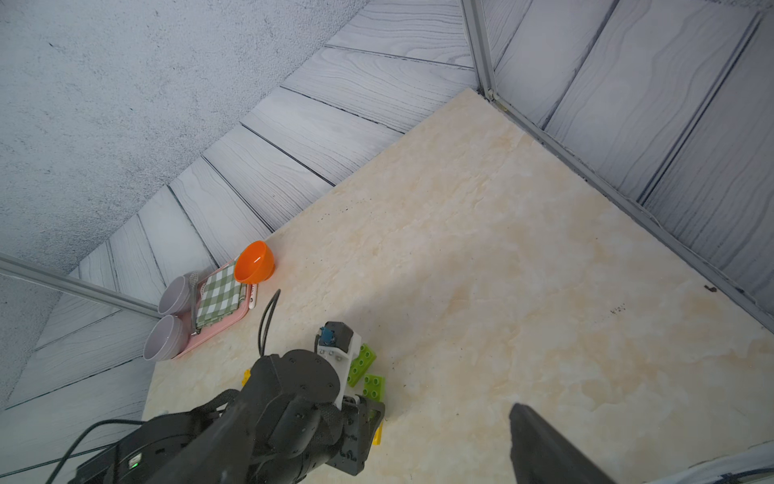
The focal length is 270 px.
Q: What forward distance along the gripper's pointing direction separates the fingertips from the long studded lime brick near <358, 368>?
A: The along-axis distance from the fingertips to the long studded lime brick near <358, 368> works out to 26.0 cm.
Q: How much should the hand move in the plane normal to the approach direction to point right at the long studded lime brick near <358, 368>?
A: The alignment correction needed for the long studded lime brick near <358, 368> in the gripper's own frame is 4.0 cm to the left and 26.4 cm down.
